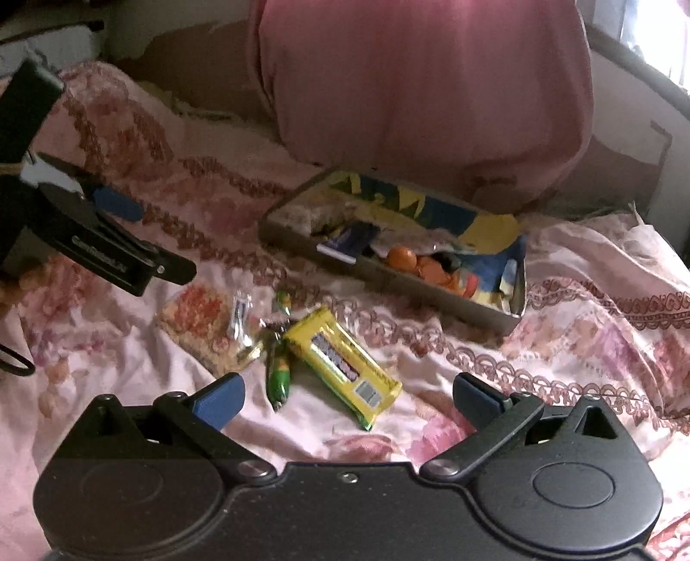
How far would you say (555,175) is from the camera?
52.0 cm

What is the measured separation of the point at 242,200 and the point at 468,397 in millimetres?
473

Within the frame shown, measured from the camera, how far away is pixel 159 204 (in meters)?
0.454

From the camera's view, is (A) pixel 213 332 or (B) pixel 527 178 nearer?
(A) pixel 213 332

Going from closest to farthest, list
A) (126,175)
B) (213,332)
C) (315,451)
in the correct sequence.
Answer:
(315,451), (213,332), (126,175)

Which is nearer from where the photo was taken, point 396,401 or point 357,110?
point 396,401

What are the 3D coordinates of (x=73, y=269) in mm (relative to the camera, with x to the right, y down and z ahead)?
(-351, -36, 300)

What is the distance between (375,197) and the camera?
56.5 cm

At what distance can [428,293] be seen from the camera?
1.197 ft

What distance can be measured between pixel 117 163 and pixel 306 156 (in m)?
0.429

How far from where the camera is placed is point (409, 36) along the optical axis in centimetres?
54.3

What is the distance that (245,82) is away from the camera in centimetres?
81.0

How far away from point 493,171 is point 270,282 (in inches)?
22.43

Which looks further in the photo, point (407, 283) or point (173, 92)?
point (173, 92)

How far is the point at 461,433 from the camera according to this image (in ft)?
0.842

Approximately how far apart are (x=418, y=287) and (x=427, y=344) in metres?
0.078

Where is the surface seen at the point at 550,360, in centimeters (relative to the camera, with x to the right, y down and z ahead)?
(24.5, 7.5, 33.2)

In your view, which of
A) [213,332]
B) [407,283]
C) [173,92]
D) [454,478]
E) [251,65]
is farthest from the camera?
[173,92]

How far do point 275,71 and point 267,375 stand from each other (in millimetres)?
749

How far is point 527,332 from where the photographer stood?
37.2 cm

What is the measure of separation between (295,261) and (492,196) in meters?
0.524

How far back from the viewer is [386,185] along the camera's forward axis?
57.2 centimetres

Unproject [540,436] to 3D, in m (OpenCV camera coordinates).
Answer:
(0.055, 0.040, 0.075)
